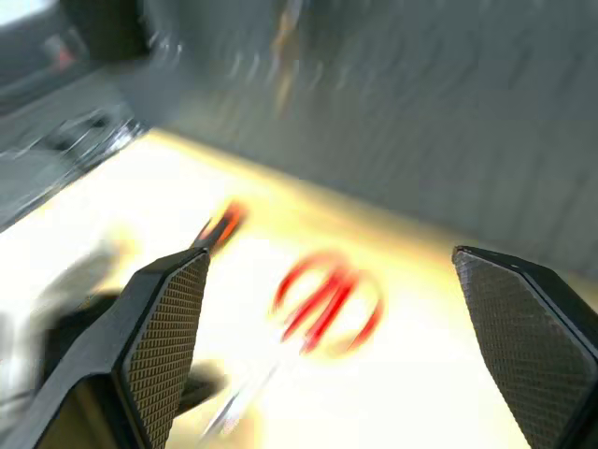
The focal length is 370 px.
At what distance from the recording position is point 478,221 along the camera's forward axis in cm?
27.8

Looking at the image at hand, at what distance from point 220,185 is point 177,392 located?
400 mm

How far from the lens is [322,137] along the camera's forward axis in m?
0.33

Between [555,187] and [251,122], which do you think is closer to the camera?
[555,187]

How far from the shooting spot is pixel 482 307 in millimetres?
90

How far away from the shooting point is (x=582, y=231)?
0.23 m

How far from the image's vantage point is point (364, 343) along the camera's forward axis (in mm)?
284

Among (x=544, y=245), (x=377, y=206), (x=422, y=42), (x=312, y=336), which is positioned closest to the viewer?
(x=422, y=42)

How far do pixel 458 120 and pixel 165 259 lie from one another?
211mm

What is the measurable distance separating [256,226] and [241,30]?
190mm

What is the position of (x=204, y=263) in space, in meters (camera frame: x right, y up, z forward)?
(-0.024, -0.011, 0.100)

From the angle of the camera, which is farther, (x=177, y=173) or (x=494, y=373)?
(x=177, y=173)

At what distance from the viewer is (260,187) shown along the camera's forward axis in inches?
17.44

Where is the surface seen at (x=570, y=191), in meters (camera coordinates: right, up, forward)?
(0.165, 0.020, 0.219)

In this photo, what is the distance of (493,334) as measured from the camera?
8.5 cm

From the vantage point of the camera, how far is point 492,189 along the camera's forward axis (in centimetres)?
25.2

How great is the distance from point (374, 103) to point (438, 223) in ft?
0.38

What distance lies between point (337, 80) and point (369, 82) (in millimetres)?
28

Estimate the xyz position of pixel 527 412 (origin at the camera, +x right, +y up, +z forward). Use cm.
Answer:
(4.6, -3.7, 7.2)

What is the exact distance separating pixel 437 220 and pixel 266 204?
19.0cm

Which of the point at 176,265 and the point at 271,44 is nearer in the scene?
the point at 176,265

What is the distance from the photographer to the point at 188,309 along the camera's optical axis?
87mm

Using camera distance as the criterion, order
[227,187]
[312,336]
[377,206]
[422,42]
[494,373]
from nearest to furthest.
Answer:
[494,373], [422,42], [312,336], [377,206], [227,187]
